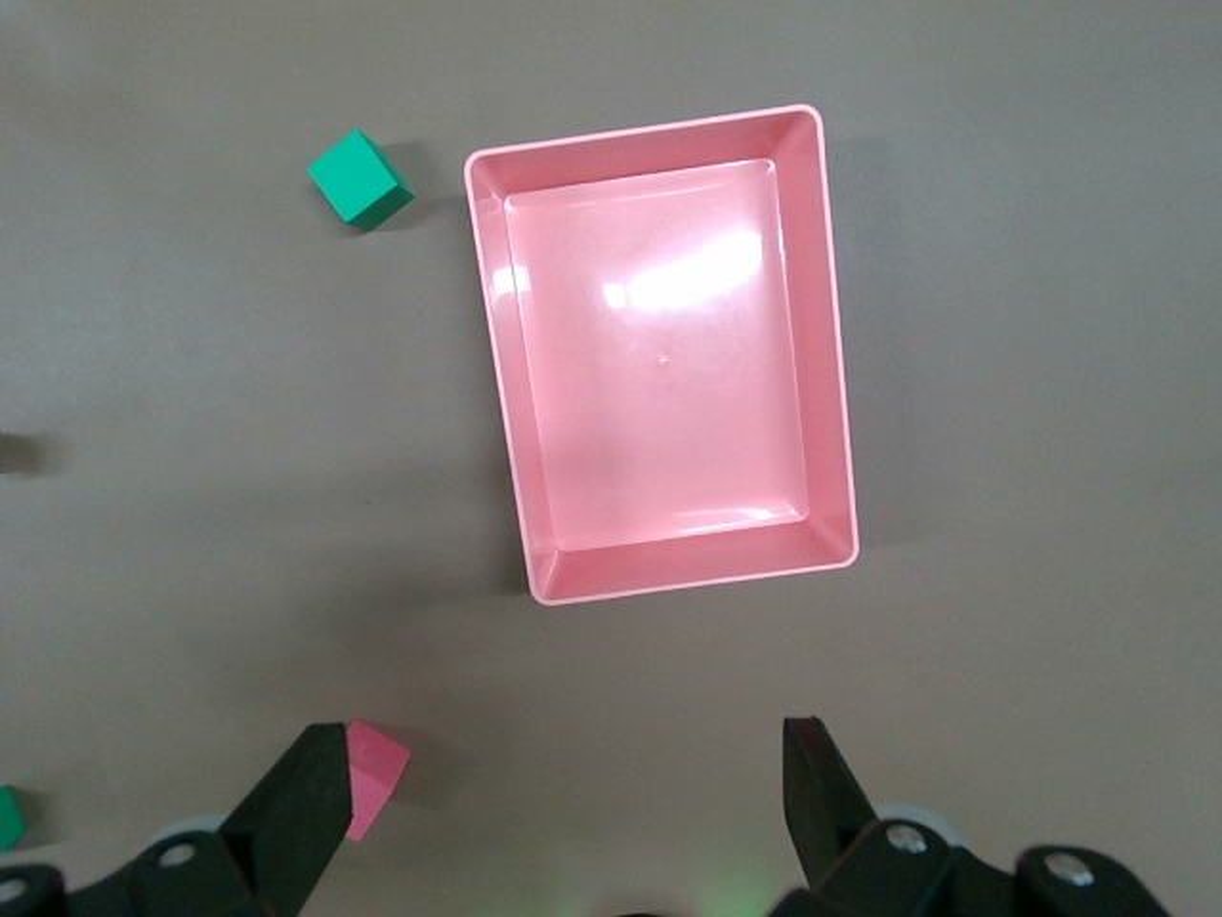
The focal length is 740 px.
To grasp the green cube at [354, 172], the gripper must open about fifty-two millimetres.
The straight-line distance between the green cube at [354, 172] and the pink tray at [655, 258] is two hundred thirty-five millimetres.
